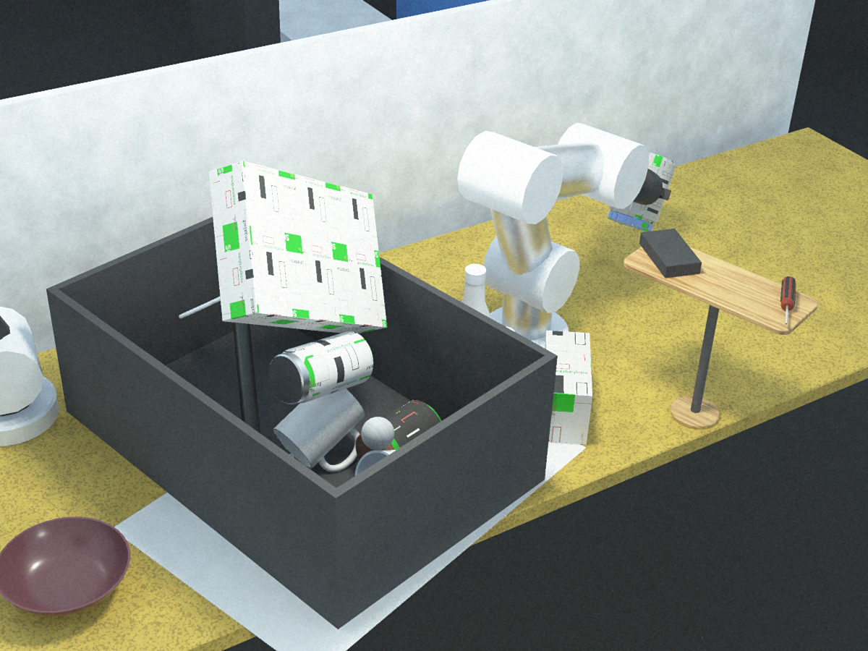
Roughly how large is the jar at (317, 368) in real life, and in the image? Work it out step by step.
Real size ≈ 14.6 cm
Endpoints: (270, 384), (370, 351)
Apparent size = √((370 - 270)² + (384 - 351)²) = 105 px
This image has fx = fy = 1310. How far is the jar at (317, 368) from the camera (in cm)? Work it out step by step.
Depth = focal length × real size / apparent size = 1310 × 14.6 / 105 = 182.2 cm
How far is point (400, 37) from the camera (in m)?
2.22
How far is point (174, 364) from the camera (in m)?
2.06
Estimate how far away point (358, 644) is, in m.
2.58
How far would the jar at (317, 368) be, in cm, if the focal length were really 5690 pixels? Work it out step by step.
Depth = focal length × real size / apparent size = 5690 × 14.6 / 105 = 791.2 cm
